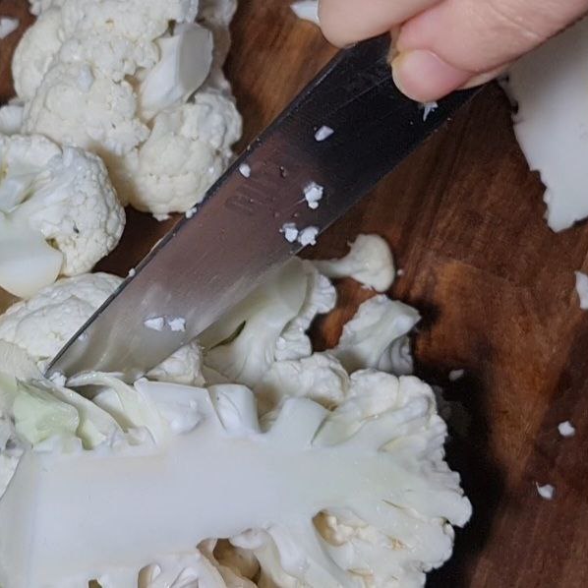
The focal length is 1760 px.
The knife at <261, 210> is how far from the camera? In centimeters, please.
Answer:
Approximately 45.3 cm
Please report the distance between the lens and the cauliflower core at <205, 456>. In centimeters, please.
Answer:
Approximately 44.4 cm
